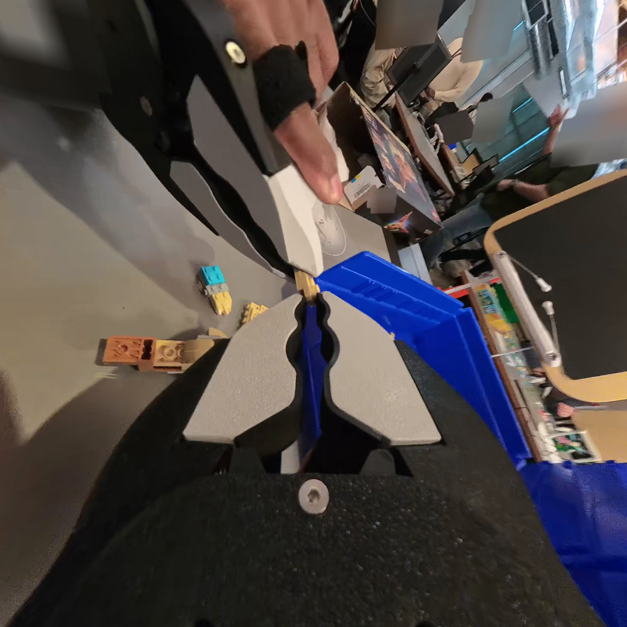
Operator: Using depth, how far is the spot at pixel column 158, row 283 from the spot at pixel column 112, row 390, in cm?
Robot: 8.2 cm
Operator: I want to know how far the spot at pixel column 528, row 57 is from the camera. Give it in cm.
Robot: 479.1 cm
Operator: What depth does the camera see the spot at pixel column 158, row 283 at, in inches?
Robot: 8.0 in
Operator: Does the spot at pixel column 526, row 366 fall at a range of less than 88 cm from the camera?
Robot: no
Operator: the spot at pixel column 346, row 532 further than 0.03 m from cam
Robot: yes
